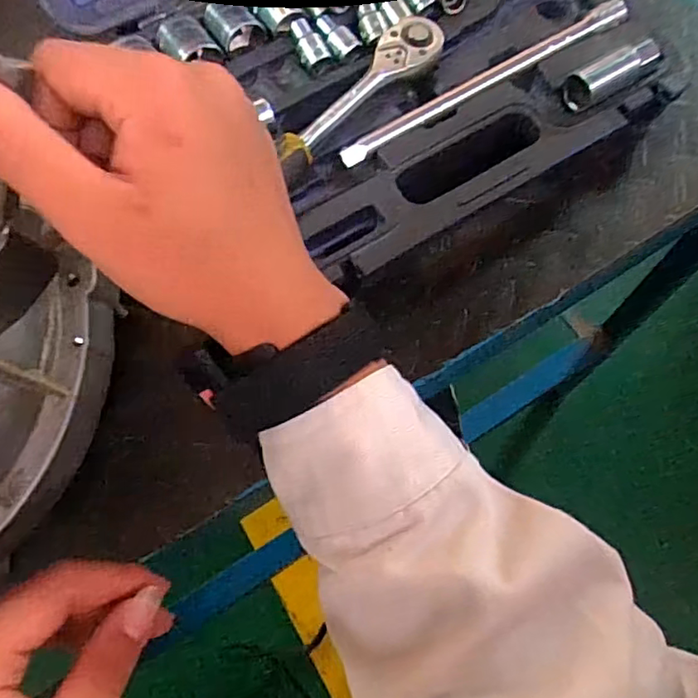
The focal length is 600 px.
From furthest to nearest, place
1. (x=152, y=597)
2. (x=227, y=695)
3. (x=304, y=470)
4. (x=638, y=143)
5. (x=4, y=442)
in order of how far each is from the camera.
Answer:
(x=227, y=695) → (x=638, y=143) → (x=4, y=442) → (x=152, y=597) → (x=304, y=470)

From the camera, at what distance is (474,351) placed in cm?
38.2

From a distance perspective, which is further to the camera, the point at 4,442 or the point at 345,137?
the point at 345,137

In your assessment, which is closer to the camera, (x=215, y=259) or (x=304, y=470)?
(x=215, y=259)

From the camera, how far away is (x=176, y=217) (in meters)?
0.197

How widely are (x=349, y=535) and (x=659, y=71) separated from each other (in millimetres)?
381

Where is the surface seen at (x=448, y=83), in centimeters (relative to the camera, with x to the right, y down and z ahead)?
(7.0, -18.5, 41.6)

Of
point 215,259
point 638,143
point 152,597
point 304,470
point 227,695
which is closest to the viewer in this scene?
point 215,259

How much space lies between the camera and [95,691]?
0.233 m

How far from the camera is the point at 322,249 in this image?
374 millimetres

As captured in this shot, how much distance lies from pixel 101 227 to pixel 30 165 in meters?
0.028

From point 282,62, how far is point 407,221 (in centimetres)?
17.4

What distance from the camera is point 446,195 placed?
1.258 feet

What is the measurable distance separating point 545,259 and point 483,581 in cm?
25.1

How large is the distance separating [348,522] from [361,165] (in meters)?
0.253

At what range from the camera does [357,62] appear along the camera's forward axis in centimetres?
43.0

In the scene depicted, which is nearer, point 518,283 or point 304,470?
point 304,470

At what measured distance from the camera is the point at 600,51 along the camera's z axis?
405mm

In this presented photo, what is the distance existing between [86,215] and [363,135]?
0.821ft

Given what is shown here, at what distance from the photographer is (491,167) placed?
389mm

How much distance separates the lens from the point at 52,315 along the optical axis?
0.323 metres

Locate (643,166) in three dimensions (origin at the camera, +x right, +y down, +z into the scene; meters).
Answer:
(0.210, -0.130, 0.426)

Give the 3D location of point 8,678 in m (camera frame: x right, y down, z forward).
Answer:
(-0.123, 0.120, 0.217)
